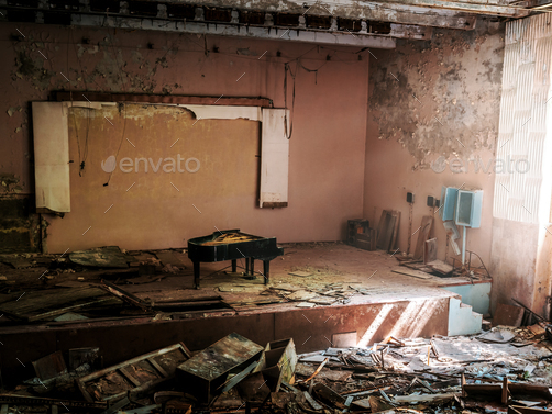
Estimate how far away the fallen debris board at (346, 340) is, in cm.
704.7
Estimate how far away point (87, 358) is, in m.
5.820
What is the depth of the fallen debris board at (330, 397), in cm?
543.0
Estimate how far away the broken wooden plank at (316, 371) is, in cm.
615.6
